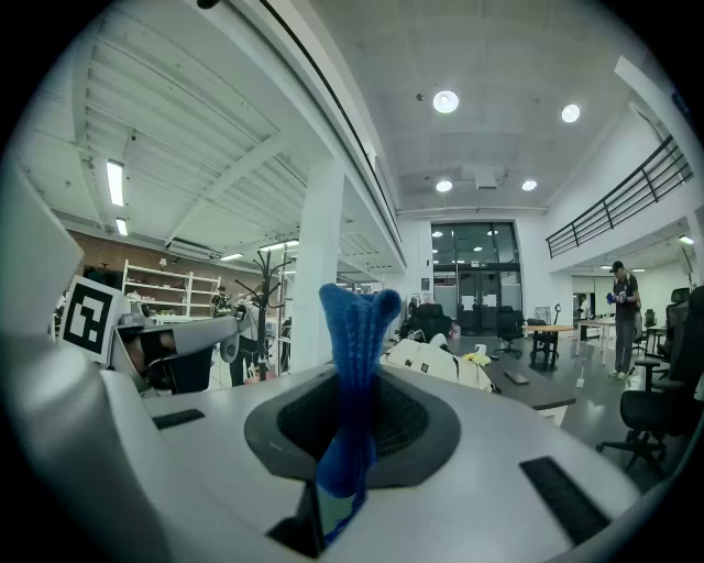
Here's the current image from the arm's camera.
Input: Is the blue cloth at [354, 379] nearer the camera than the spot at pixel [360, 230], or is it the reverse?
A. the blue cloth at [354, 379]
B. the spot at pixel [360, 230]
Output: A
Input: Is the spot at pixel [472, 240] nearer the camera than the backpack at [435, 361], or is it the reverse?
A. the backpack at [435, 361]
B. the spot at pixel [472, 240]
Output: A
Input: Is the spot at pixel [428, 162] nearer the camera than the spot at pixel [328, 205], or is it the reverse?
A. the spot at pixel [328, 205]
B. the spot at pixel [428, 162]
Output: A
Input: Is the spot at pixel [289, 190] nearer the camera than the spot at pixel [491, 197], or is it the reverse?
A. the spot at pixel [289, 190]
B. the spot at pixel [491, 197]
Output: A
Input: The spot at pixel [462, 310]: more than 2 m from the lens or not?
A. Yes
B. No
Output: A
